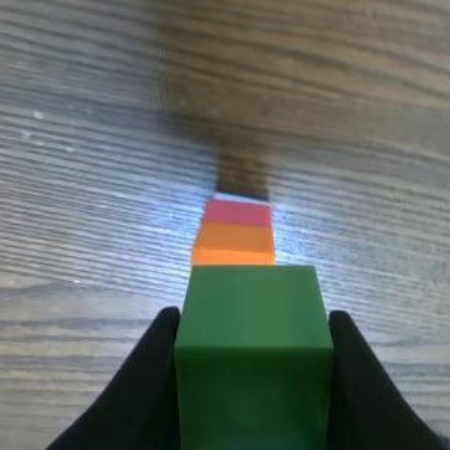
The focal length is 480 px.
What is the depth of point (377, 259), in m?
0.230
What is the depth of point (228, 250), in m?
0.151
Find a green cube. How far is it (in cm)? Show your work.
Pixel: (255, 359)
Edges: (175, 358), (333, 358)
Apparent span = 333 - 175 = 158 px
True span: about 2.6 cm
Distance = focal length * true span / apparent span = 480 * 2.6 / 158 = 7.9 cm
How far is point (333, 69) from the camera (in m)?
0.211
